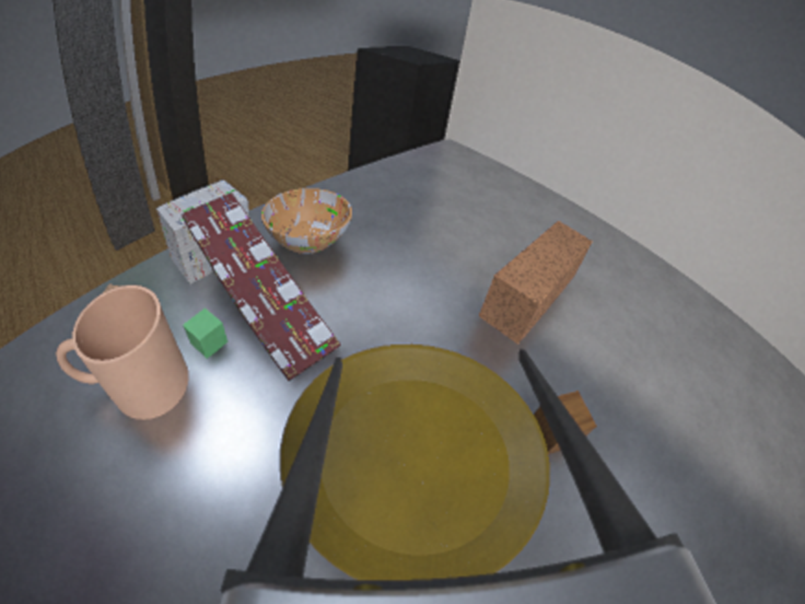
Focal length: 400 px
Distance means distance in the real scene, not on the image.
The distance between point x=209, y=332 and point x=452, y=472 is 258 millimeters.
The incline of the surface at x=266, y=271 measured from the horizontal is 23°.
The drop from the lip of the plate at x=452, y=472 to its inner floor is 14 millimeters.
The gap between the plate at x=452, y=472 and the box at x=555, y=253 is 68 millimeters.
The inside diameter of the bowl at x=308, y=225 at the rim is 110 millimeters.
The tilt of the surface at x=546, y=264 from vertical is 90°.
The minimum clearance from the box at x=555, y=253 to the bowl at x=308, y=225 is 186 millimeters.
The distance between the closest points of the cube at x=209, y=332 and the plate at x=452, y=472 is 109 millimeters.
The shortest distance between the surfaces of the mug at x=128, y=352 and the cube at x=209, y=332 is 17 millimeters.
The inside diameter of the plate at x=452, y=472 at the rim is 229 millimeters.
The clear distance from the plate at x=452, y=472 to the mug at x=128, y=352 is 111 millimeters.
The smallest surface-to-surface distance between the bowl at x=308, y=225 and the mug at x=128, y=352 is 172 millimeters.
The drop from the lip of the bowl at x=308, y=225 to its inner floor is 39 millimeters.
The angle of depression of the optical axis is 45°.
